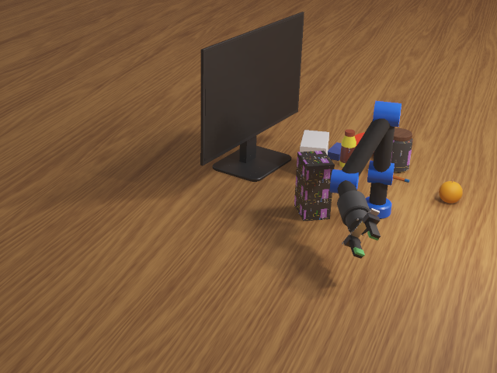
Between the box at (313, 185) and the bottle at (347, 146), the nearer to the camera turns out to be the box.
Between the point at (251, 205) and the point at (338, 64), the nearer to the camera turns out to be the point at (251, 205).
Between the point at (357, 259) and the monitor at (249, 96), the nearer to the camera turns out to be the point at (357, 259).
Between the point at (443, 188) and the point at (95, 347), the nearer to the camera turns out to be the point at (95, 347).
